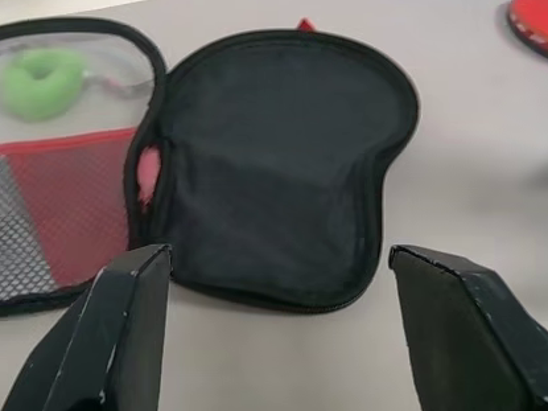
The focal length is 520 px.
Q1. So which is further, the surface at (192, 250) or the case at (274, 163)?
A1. The case at (274, 163).

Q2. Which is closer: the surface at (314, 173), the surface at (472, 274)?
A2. The surface at (472, 274).

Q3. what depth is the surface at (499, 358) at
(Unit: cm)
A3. 6.7 cm.

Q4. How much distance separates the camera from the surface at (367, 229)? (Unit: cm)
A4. 25.1 cm.

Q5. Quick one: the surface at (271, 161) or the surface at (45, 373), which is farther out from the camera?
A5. The surface at (271, 161).

